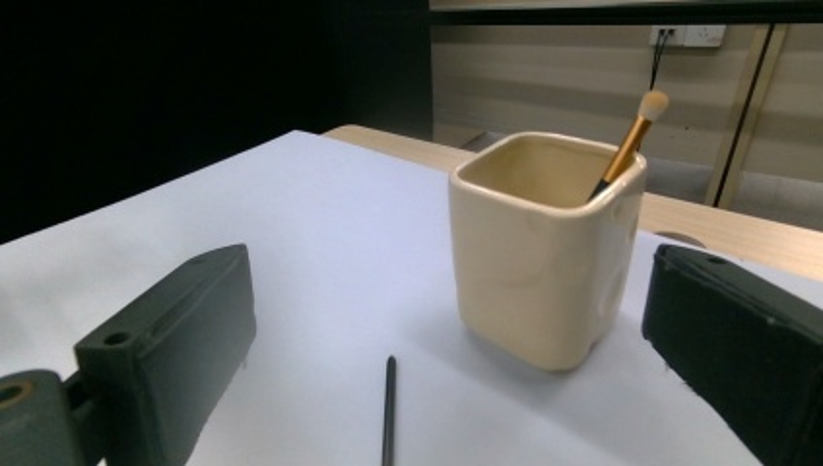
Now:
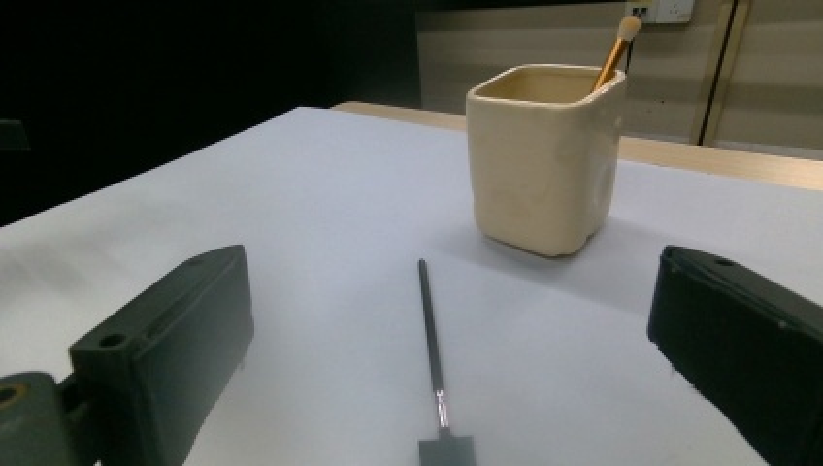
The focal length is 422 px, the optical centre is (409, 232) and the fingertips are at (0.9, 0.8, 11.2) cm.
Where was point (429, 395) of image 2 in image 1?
out of view
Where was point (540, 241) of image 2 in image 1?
[533, 351]
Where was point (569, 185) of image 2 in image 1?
[569, 300]
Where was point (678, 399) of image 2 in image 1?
out of view
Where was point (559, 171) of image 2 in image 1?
[557, 283]
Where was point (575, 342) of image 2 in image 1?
out of view
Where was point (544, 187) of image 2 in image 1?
[537, 298]
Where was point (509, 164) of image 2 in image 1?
[497, 265]
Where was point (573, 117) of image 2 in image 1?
[576, 225]
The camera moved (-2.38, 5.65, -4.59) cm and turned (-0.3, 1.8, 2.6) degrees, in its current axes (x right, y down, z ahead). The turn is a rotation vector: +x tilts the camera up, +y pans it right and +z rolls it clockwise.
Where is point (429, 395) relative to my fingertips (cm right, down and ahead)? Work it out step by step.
Same point in image 1: out of view, so can't triangulate
Depth ≈ 21.6 cm
Right of the camera = (x − centre x) × depth ÷ focal length = (429 − 409) × 21.6 ÷ 422 = 1.0 cm
Down from the camera = (y − centre y) × depth ÷ focal length = (395 − 232) × 21.6 ÷ 422 = 8.3 cm
Offset = (right, down, depth) − fingertips = (1.0, 8.3, 21.6) − (0.9, 0.8, 11.2) = (0.1, 7.5, 10.4) cm
Is that point where the fingertips would close? no
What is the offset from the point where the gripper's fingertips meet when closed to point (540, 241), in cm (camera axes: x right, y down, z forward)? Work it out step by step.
Same point in image 1: (533, 351)
Lens distortion: small
Without the rotation = (533, 351) rotated by (0.3, -1.8, -2.6) degrees = (524, 342)
Shift in y = 342 − 241 = 101 px
Pixels from centre = 342 − 232 = 110 px
Depth = (focal length × move down − pixels from centre × move ahead) ÷ shift = (422 × 5.65 − 110 × (-4.59)) ÷ 101 = (2384.3 − (-504.9)) ÷ 101 = 2889.2 ÷ 101 = 28.6 cm
Right of the camera = (x − centre x) × depth ÷ focal length = (540 − 409) × 28.6 ÷ 422 = 8.9 cm
Down from the camera = (y − centre y) × depth ÷ focal length = (241 − 232) × 28.6 ÷ 422 = 0.6 cm
Offset = (right, down, depth) − fingertips = (8.9, 0.6, 28.6) − (0.9, 0.8, 11.2) = (8.0, -0.2, 17.4) cm
Is that point where the fingertips would close? no
